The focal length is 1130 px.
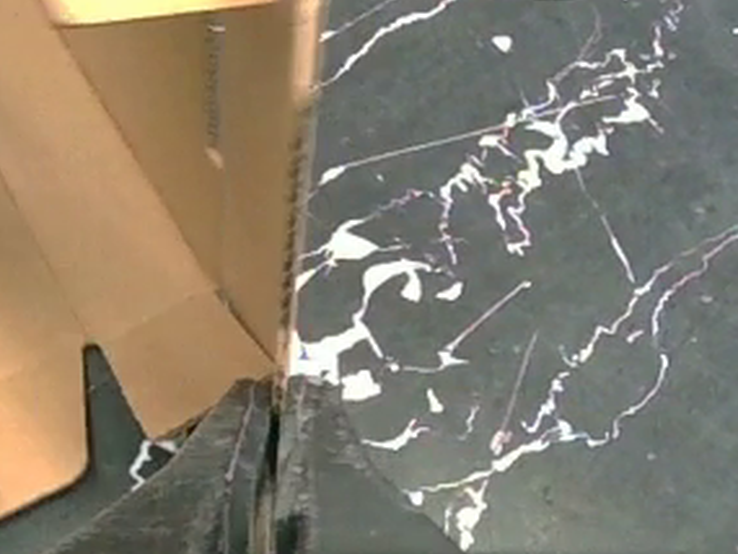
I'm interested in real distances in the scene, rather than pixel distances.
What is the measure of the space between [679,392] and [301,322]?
0.264 ft

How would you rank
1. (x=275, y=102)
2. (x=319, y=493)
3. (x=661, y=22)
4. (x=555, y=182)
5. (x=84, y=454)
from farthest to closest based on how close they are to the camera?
(x=661, y=22) → (x=555, y=182) → (x=84, y=454) → (x=275, y=102) → (x=319, y=493)

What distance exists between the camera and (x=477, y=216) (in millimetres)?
255

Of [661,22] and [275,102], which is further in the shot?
[661,22]

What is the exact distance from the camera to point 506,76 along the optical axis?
0.278 metres

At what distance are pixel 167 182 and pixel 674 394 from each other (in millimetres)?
116

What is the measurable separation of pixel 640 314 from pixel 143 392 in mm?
108

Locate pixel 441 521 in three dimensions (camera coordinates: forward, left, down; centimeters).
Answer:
(21.7, -1.4, 4.7)

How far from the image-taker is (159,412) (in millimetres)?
221

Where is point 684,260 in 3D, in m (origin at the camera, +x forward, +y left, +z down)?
(0.255, -0.071, -0.004)

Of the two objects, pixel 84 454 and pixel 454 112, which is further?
pixel 454 112

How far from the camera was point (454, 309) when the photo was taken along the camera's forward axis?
24.1 cm

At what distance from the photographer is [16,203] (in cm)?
24.2

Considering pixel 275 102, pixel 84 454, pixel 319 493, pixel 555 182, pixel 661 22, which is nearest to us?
pixel 319 493

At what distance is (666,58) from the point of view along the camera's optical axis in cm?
28.7

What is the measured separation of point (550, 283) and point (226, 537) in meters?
0.163

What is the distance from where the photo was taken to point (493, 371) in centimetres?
23.5

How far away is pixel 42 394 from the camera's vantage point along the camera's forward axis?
0.722 ft

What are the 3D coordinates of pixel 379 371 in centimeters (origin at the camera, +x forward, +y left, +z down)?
(23.2, -0.2, 1.9)

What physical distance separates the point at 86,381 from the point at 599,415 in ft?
0.342

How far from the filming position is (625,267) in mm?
252

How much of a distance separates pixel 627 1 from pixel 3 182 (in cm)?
16.5

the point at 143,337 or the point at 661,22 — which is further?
the point at 661,22
